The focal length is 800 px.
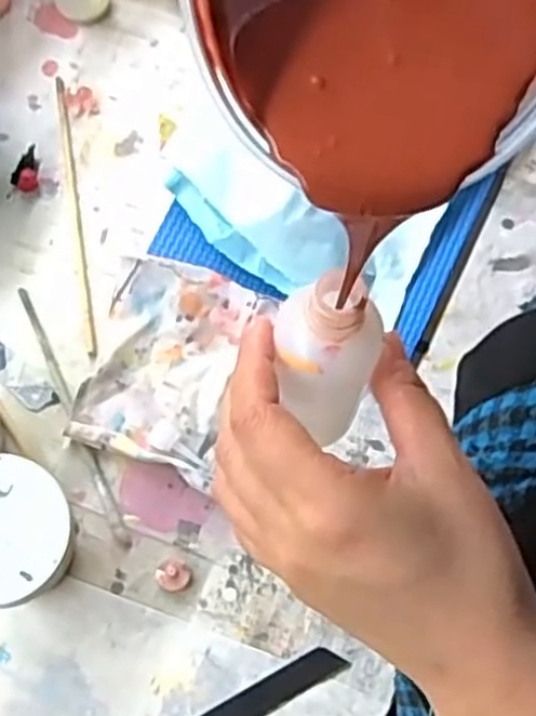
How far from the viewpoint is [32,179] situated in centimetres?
51.3

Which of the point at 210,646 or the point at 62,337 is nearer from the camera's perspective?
the point at 210,646

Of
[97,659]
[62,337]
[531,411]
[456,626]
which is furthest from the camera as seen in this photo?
[62,337]

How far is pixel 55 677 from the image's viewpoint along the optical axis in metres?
0.410

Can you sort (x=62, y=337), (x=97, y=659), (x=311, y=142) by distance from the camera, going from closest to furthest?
(x=311, y=142) → (x=97, y=659) → (x=62, y=337)

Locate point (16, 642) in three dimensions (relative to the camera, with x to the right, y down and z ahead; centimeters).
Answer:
(-13.9, 15.8, 41.4)

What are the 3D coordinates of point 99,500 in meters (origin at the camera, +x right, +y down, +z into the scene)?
(-0.097, 0.083, 0.445)

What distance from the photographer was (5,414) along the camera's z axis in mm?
462

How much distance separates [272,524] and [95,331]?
0.870 feet

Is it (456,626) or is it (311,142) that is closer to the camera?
(311,142)

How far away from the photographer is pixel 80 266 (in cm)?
50.0

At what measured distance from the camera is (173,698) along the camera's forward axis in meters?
0.410

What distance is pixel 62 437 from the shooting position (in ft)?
1.497

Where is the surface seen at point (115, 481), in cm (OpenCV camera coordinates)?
(-8.9, 7.3, 45.2)

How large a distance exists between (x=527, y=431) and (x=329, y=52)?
0.189m

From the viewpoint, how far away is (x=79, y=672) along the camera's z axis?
0.411 meters

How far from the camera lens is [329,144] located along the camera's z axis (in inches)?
7.90

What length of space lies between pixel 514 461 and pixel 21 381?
28.6 centimetres

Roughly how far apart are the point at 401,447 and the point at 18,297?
305 mm

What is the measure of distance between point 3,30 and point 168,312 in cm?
23.3

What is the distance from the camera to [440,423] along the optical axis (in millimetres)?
261

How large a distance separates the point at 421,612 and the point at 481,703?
0.116 feet

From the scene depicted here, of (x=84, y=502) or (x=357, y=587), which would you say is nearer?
(x=357, y=587)
